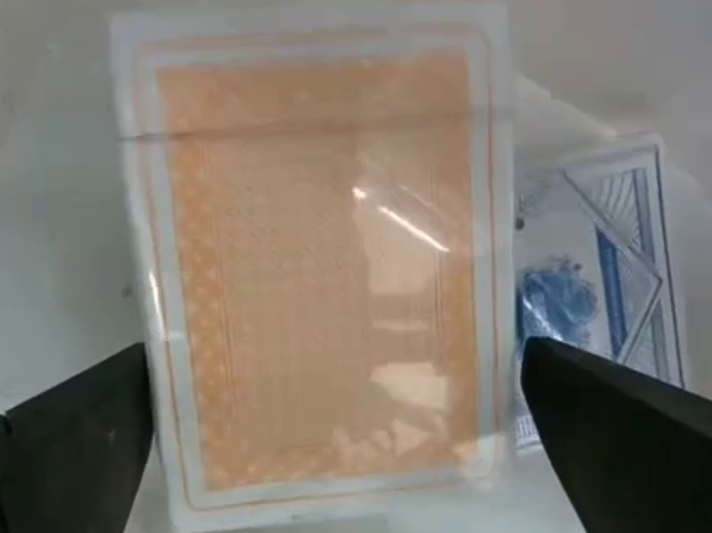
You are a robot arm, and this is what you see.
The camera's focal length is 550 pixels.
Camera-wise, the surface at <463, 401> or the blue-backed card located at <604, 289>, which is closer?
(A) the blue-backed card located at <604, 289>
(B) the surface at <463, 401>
B
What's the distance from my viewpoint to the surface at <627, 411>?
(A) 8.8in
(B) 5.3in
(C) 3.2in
C
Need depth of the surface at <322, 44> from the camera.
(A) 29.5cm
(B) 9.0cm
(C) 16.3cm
B
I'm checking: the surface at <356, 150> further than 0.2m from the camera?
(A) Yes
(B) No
B
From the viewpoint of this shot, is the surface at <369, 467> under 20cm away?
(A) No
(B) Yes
B
